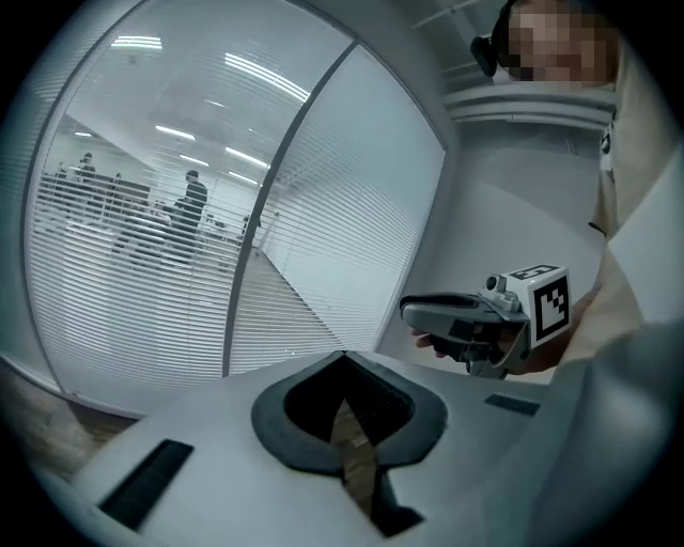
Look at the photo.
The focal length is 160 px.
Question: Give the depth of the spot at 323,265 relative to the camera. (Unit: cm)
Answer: 73.6 centimeters from the camera.

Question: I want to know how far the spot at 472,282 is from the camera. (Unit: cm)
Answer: About 103.6 centimeters from the camera.

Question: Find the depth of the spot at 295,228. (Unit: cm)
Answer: I'd estimate 61.4 centimeters.

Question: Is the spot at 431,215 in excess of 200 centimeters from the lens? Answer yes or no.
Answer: no

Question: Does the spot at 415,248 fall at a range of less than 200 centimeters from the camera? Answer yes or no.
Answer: yes

